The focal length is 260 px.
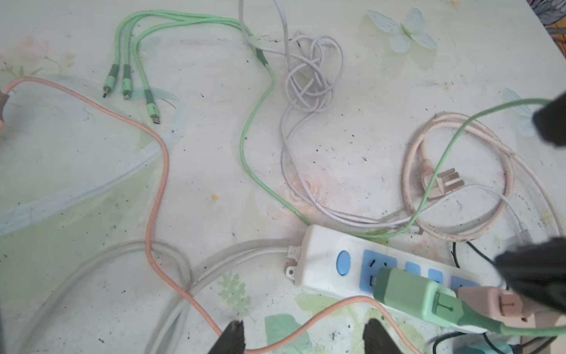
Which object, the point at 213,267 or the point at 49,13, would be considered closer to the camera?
the point at 213,267

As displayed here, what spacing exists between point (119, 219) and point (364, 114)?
0.924 feet

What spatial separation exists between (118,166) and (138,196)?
0.111 feet

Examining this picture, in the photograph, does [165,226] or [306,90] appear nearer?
[165,226]

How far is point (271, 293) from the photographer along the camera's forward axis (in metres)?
0.232

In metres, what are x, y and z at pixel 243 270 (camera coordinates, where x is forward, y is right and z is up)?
(0.236, -0.035, -0.080)

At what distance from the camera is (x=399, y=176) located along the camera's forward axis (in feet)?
0.975

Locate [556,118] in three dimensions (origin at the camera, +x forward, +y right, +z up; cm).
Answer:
(9.2, 10.6, 2.1)

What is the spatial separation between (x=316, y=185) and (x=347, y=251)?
7.7 cm

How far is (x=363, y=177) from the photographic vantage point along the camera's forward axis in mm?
290

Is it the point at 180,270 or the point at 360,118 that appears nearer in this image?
the point at 180,270

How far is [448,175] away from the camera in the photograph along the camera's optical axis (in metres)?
0.273

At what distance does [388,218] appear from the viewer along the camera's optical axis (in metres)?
0.275

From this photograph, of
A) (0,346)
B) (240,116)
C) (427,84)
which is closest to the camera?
(0,346)

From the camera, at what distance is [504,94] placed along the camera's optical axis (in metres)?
0.381

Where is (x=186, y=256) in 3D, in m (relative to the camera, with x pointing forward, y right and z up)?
(0.233, -0.084, -0.066)

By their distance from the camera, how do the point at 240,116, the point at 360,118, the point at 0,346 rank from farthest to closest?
the point at 360,118
the point at 240,116
the point at 0,346

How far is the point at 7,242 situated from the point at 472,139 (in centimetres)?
49.9

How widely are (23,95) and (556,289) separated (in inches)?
15.33

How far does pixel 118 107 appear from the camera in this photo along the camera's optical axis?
27.9 centimetres

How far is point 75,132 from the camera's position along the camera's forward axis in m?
0.263

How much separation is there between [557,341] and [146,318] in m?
0.373

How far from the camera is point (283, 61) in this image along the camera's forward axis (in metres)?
0.336
